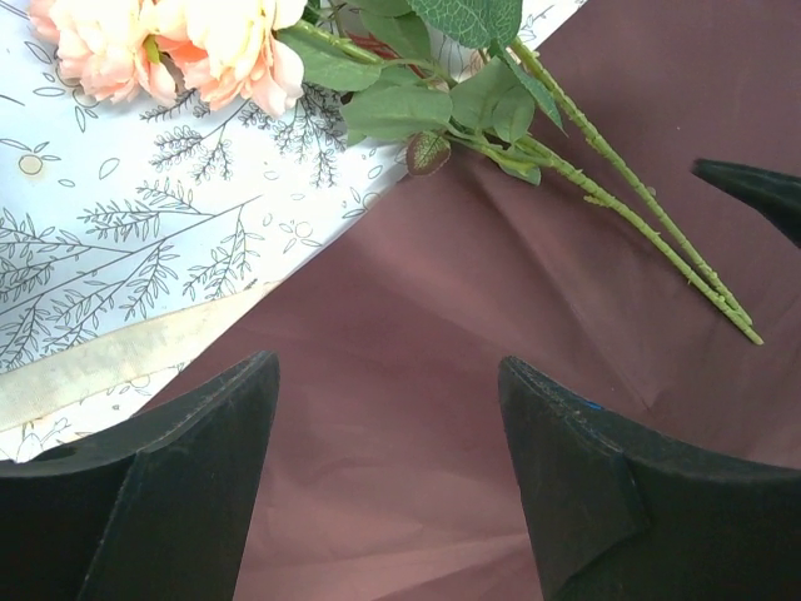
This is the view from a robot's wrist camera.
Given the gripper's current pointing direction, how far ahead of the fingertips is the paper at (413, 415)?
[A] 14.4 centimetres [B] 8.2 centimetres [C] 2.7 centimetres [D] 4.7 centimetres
[D]
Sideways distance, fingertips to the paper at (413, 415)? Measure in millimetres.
Right 14 millimetres
